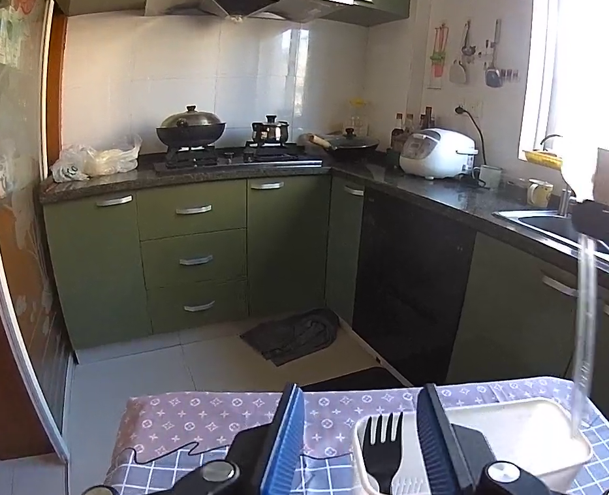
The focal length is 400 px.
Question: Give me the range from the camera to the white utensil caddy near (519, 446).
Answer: 0.23 m.

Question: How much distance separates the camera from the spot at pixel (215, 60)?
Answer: 1.95 m.

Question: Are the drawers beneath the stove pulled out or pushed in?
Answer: The drawers are all pushed shut.

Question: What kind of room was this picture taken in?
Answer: A home kitchen

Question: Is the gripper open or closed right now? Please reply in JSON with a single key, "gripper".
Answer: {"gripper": "open"}

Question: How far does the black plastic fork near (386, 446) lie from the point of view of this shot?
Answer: 0.22 m.

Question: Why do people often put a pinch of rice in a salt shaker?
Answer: The rice soaks up moisture and helps keep the salt from clumping.

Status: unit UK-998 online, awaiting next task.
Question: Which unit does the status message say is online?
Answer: The status message says unit UK-998 is online.

